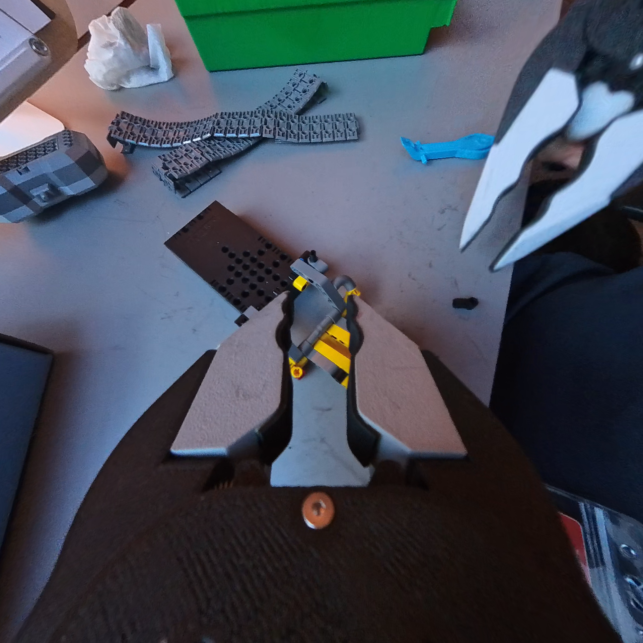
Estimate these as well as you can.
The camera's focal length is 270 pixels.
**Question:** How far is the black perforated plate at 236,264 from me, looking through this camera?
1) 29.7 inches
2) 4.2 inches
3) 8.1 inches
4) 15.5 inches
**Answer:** 3

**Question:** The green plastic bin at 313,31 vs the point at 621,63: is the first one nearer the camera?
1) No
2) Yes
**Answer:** 1

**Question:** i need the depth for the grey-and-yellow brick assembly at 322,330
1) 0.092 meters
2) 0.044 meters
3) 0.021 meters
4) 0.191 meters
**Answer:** 4

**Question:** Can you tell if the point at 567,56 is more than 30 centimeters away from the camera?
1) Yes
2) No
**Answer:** 2

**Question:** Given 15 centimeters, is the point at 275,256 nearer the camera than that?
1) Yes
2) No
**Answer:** 2

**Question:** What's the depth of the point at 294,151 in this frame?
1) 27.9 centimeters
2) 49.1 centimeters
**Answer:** 1

